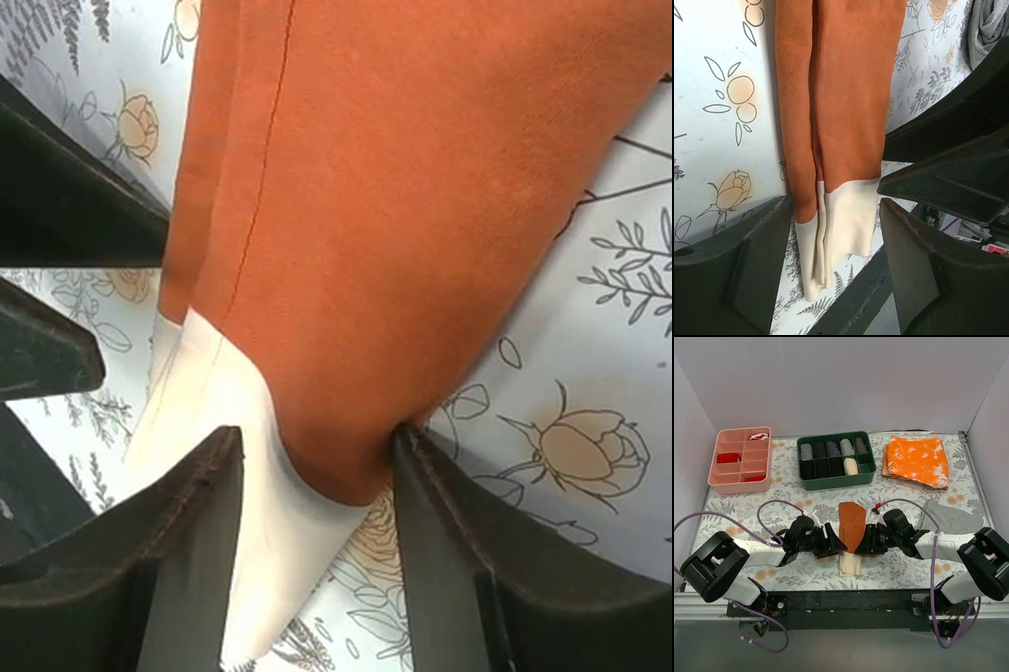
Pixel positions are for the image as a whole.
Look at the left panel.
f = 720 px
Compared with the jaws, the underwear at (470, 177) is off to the right.
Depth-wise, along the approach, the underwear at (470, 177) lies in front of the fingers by 1 centimetre.
